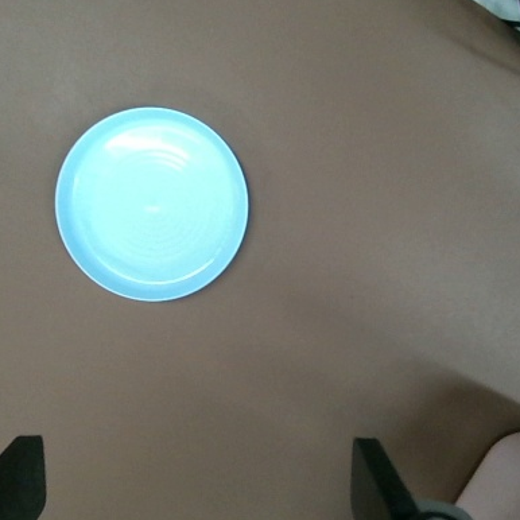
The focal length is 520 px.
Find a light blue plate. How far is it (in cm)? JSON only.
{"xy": [150, 189], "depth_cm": 51.2}
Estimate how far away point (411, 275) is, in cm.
53.0
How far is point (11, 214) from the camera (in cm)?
52.2
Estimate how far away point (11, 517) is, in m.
0.13
